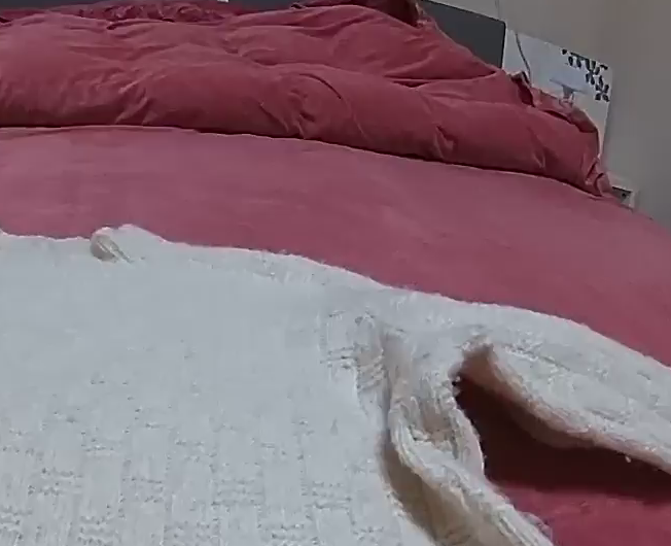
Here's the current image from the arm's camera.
which farther pixel [10, 115] vs pixel [577, 351]	Pixel [10, 115]
more distant: pixel [283, 527] or pixel [586, 246]	Pixel [586, 246]
pixel [596, 230] or pixel [662, 230] nearer camera	Pixel [596, 230]
estimated depth of pixel [538, 127]	1330 millimetres
3D dist pixel [586, 246] to pixel [577, 351]	542 millimetres
dist pixel [10, 115] to pixel [662, 230]	1190 millimetres
